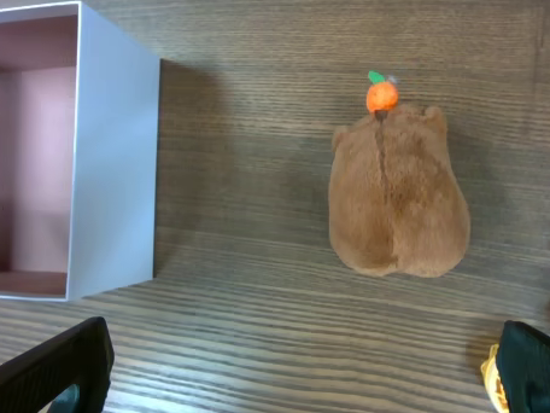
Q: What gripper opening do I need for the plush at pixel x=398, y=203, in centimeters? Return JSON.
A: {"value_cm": 7.4}
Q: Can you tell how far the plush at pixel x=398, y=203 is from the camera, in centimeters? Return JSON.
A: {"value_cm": 20.7}
